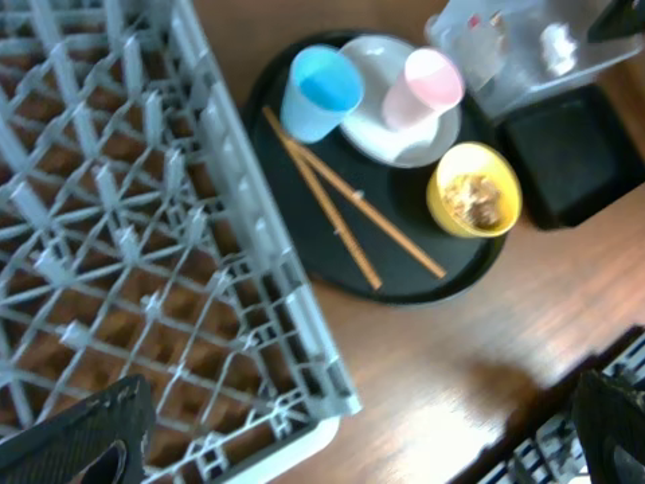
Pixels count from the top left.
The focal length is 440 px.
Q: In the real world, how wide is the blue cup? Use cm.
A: about 9.6 centimeters
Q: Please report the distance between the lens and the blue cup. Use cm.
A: about 45.9 centimeters
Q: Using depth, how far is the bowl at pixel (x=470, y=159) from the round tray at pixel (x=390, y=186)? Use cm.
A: about 11.6 centimeters
